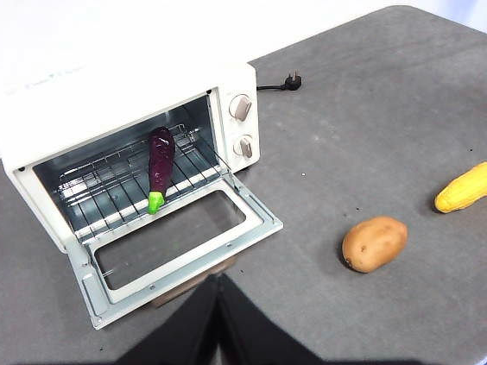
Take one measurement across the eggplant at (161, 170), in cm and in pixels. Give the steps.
True span ≈ 3.6 cm
Opposite edges: (149, 170), (172, 170)
Apparent span = 172 - 149 = 23 px
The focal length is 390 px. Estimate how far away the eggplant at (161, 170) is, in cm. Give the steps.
Depth = focal length × true span / apparent span = 390 × 3.6 / 23 = 61.0 cm
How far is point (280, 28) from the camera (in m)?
0.98
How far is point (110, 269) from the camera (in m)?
0.61
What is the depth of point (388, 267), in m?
0.55
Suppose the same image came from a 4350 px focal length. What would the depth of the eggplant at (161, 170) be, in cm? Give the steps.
Depth = focal length × true span / apparent span = 4350 × 3.6 / 23 = 680.9 cm
